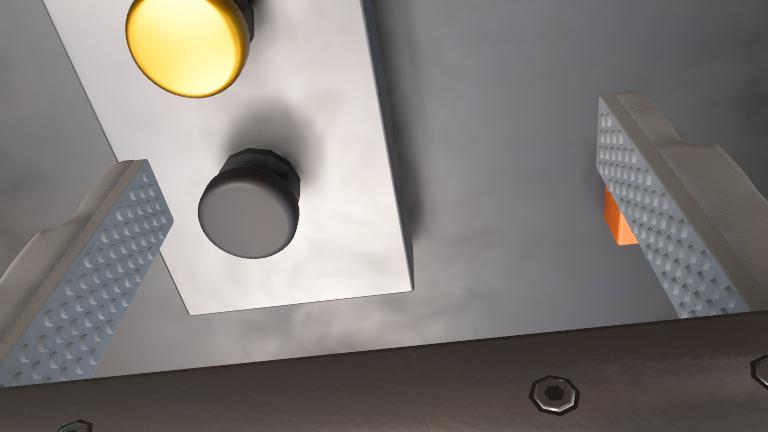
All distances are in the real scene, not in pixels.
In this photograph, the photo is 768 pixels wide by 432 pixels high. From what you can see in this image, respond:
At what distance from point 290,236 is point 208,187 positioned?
41 millimetres

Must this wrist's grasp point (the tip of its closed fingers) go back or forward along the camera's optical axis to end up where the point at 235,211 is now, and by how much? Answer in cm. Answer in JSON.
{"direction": "forward", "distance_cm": 10.8}

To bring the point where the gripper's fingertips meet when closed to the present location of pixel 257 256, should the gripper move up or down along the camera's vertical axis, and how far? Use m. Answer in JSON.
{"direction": "down", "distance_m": 0.032}

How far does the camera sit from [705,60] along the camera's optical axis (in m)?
0.294

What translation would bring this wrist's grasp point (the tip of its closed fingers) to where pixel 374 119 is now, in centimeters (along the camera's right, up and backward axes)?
(-0.1, 3.0, -11.9)

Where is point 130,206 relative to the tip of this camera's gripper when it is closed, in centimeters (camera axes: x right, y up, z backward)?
(-5.6, -1.1, 1.2)

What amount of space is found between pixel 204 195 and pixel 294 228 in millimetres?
41

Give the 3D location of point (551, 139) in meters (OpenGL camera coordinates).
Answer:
(0.089, 0.041, -0.319)

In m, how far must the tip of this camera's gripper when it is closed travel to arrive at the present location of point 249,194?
0.117

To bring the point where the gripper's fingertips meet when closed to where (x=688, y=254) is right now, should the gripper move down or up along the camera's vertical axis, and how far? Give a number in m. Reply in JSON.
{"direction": "down", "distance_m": 0.020}

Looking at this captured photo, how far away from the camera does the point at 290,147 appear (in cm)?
28.0

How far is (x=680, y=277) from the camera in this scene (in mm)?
104

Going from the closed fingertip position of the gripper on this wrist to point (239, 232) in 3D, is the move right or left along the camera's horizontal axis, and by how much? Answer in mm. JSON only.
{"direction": "left", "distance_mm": 61}

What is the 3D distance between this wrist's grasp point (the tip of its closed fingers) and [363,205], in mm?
145

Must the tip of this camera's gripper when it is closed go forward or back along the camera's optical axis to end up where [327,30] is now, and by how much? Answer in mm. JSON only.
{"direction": "forward", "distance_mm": 97}

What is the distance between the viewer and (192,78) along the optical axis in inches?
8.92

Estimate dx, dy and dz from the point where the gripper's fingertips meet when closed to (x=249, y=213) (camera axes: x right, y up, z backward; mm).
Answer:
(-55, -13, -109)

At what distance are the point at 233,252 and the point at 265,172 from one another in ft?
0.135

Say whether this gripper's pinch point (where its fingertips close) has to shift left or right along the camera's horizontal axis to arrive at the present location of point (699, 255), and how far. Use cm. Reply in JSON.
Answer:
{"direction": "right", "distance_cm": 5.2}

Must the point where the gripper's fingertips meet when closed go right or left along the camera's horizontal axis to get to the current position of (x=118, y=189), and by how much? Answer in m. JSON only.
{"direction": "left", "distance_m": 0.058}
